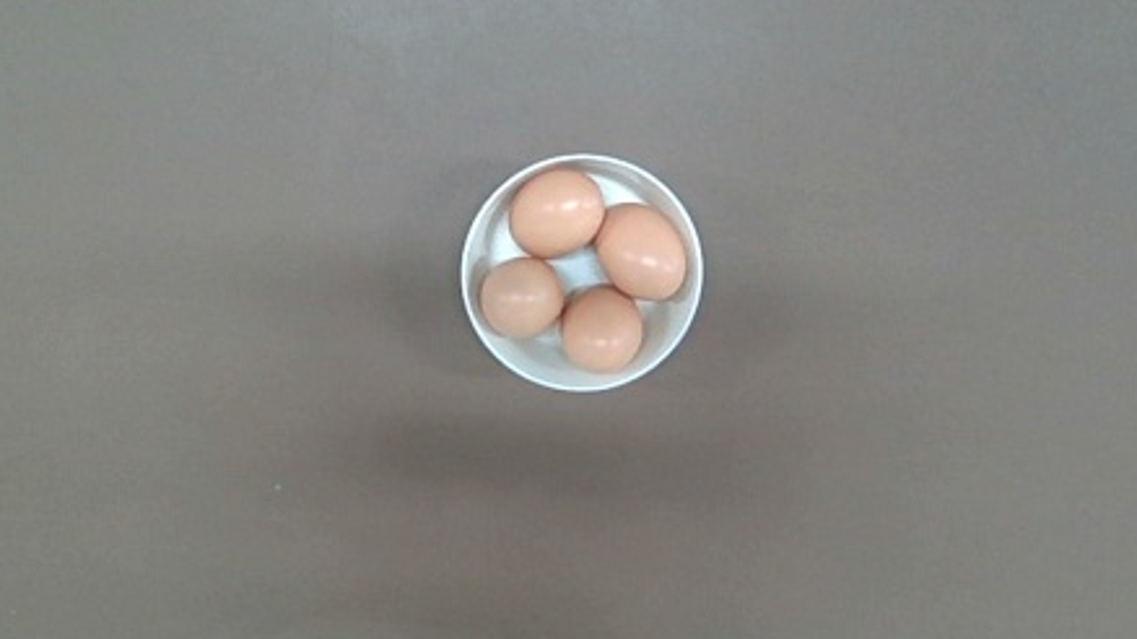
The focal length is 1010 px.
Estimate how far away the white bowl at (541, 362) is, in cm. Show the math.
Physical size: about 11.9 cm
Edges: (497, 357), (666, 188)
Size in the image = sqrt((666 - 497)^2 + (357 - 188)^2) = 239 px
Depth = focal length * physical size / size in the image = 1010 * 11.9 / 239 = 50.3 cm
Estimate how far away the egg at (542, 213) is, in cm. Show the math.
Physical size: about 4.6 cm
Edges: (510, 213), (603, 213)
Size in the image = 603 - 510 = 93 px
Depth = focal length * physical size / size in the image = 1010 * 4.6 / 93 = 50.0 cm
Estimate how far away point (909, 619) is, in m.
0.596
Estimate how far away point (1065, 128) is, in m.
0.523
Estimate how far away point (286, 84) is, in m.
0.521
